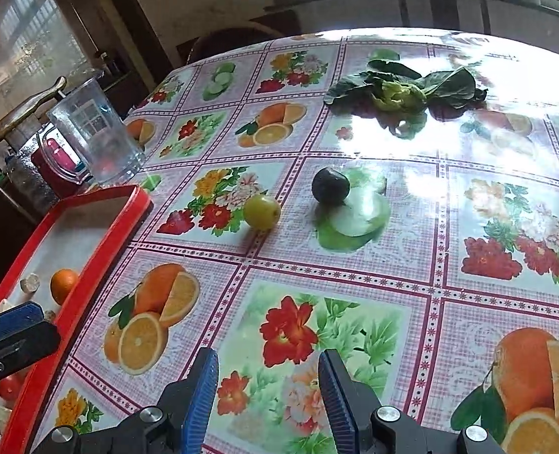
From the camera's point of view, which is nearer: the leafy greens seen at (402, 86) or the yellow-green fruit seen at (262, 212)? yellow-green fruit
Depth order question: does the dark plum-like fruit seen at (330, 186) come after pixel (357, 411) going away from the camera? yes
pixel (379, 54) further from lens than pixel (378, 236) yes
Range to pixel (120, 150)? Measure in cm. 36.6
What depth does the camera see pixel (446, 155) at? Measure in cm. 22.7
